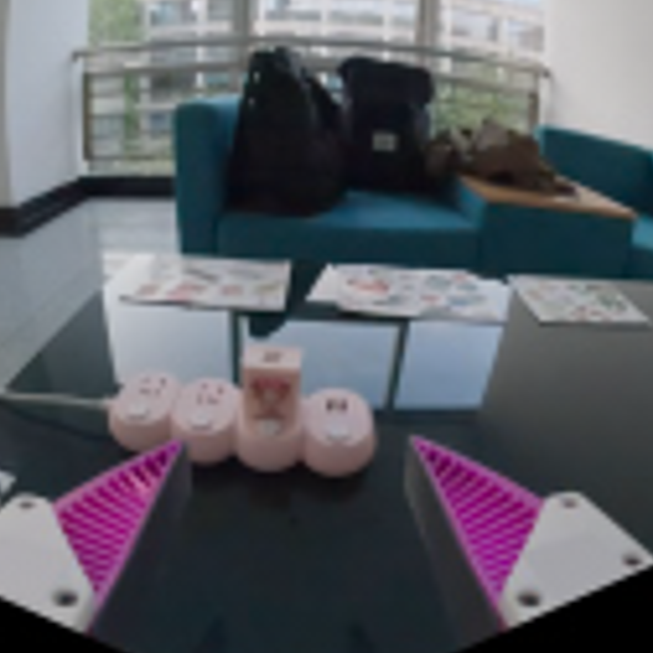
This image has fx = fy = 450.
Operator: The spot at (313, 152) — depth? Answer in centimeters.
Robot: 92.0 centimeters
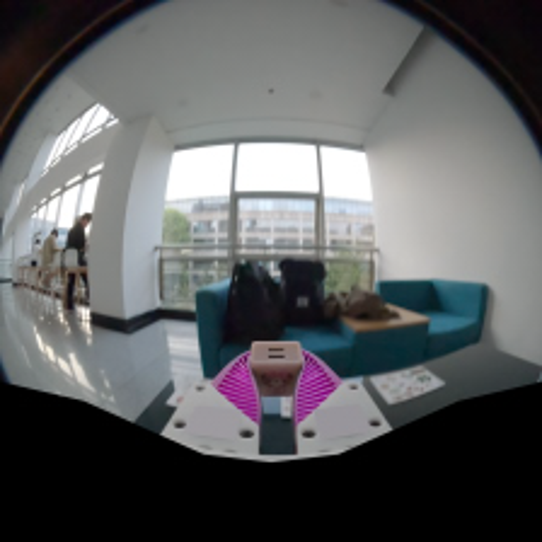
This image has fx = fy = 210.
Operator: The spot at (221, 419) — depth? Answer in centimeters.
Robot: 7.0 centimeters
